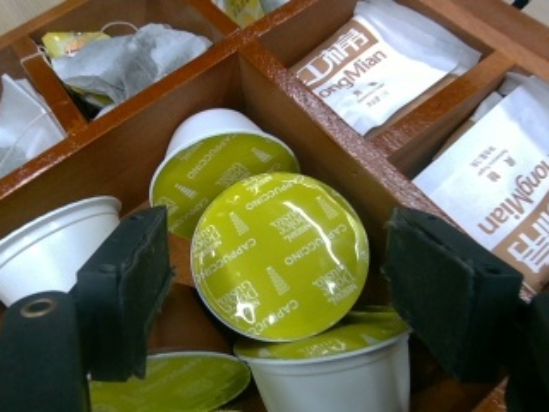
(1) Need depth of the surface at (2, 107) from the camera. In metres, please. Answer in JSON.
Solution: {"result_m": 0.132}
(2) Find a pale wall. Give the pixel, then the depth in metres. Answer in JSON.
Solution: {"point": null, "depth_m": null}
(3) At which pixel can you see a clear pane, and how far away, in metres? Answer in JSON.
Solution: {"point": null, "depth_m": null}
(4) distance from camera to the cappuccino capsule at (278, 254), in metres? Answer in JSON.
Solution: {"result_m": 0.108}
